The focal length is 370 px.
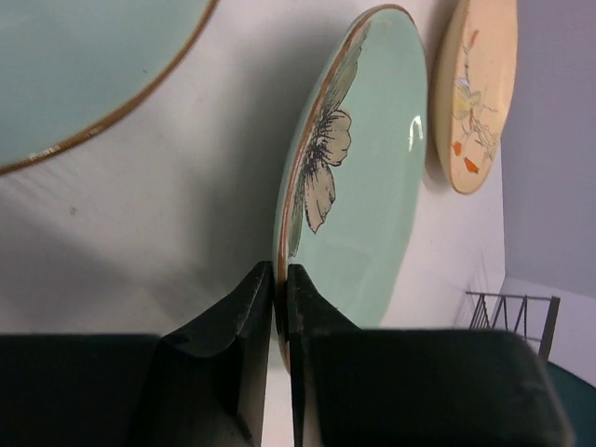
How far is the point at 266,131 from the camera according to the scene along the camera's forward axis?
0.544ft

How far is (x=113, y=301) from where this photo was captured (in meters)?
0.13

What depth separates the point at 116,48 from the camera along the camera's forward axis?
0.11m

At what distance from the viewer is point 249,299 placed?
0.10 metres

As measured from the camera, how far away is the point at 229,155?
15.3 cm

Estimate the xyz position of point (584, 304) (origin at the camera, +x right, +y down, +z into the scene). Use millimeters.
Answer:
(627, 163, 777)

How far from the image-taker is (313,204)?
192 millimetres

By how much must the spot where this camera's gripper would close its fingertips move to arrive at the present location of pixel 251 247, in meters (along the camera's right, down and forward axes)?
(-0.015, -0.008, 0.025)

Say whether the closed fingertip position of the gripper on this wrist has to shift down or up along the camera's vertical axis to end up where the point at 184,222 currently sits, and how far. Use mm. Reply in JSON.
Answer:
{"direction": "up", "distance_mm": 20}

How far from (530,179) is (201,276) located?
2.082 ft

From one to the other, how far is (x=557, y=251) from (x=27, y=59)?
861 millimetres

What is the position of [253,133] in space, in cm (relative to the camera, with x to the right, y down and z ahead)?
(-1.8, -4.2, 16.0)

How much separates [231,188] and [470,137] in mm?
324

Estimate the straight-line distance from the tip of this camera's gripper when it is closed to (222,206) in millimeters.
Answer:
37

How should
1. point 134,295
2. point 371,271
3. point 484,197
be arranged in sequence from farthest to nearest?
point 484,197 → point 371,271 → point 134,295

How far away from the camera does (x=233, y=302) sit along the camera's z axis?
0.329 feet

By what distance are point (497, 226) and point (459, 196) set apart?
0.27 m

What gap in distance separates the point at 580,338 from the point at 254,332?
0.91m

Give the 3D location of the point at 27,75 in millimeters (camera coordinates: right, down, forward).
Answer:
(-70, -41, 95)

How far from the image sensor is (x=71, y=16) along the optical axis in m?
0.10

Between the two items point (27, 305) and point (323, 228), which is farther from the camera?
point (323, 228)

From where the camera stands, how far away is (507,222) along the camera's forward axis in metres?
0.72

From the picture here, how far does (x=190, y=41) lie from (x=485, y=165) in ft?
1.21

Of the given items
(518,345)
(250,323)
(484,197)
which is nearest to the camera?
(518,345)

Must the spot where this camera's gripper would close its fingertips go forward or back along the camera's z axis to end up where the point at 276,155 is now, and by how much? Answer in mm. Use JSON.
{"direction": "forward", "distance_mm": 24}

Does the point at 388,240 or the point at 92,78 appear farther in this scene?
the point at 388,240

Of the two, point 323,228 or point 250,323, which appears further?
point 323,228
